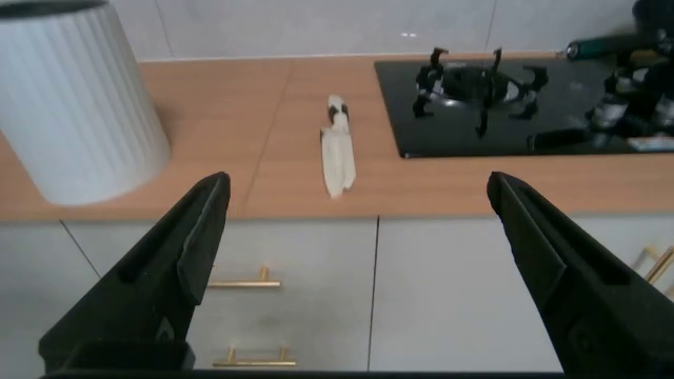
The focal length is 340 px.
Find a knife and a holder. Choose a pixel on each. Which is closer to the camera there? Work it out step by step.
Knife: at (337, 156), depth ≈ 44.3 cm
Holder: at (77, 100), depth ≈ 34.4 cm
Comparison: 34.4 < 44.3
Answer: holder
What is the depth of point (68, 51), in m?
0.326
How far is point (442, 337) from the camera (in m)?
0.661
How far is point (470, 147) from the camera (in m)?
0.470
